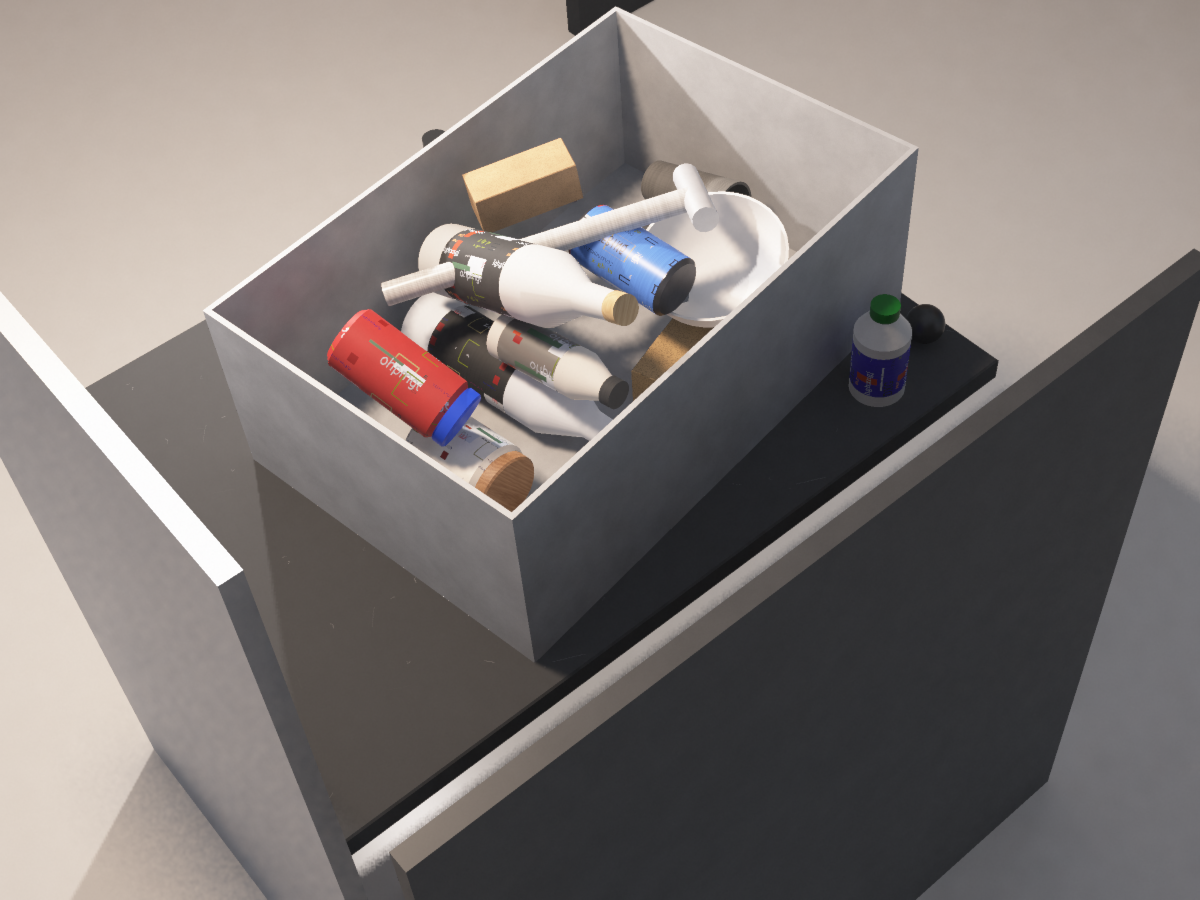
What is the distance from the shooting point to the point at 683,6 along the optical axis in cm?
331.8

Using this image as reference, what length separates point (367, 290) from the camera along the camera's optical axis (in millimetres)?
1715

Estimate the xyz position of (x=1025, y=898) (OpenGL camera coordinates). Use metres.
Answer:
(0.537, -0.566, -2.064)

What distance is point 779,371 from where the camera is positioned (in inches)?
64.67

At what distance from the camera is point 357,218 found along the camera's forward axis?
1645mm

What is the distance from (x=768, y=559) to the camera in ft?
7.95

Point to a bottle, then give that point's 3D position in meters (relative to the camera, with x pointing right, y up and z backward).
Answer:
[880, 353], at (0.283, 0.097, -1.650)

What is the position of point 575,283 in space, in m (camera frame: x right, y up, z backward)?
(-0.023, 0.155, -1.528)

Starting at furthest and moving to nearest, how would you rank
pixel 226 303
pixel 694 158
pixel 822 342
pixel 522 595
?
pixel 694 158 > pixel 822 342 > pixel 226 303 > pixel 522 595

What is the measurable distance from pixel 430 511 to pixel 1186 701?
1250mm

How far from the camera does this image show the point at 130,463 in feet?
3.83

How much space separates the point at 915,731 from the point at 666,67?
76.8 centimetres

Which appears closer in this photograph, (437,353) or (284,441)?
(284,441)

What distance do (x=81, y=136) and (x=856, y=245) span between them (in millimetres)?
2010

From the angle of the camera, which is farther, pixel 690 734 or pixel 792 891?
pixel 792 891

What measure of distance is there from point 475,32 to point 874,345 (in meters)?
1.88

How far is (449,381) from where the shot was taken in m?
1.55

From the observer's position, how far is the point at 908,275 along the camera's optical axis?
2788 millimetres
